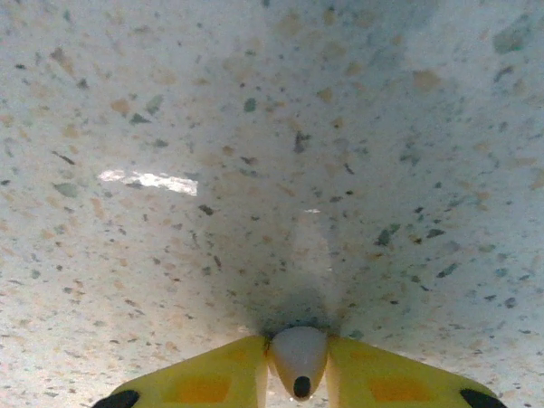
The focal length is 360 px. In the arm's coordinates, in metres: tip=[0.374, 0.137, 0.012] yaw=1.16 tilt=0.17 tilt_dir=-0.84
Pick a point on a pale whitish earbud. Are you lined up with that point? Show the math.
Pale whitish earbud: pixel (299, 348)
Going straight down, the gripper lands at: (296, 352)
Offset right in the image ≈ 0.001 m
Offset up in the image ≈ 0.012 m
Image right, in the arm's axes = (cos(yaw), sin(yaw)) = (cos(1.16), sin(1.16)) = (0.399, 0.917)
Image up, in the arm's axes = (-sin(yaw), cos(yaw)) = (-0.917, 0.399)
Move = offset right × image right + offset up × image up = 0.001 × (0.399, 0.917) + 0.012 × (-0.917, 0.399) = (-0.011, 0.006) m
New position = tip + move = (0.374, 0.137) + (-0.011, 0.006) = (0.363, 0.143) m
Length of the move = √((-0.011)² + 0.006²) = 0.013 m
Lined up (within 0.02 m)? 0.013 < 0.02, so yes
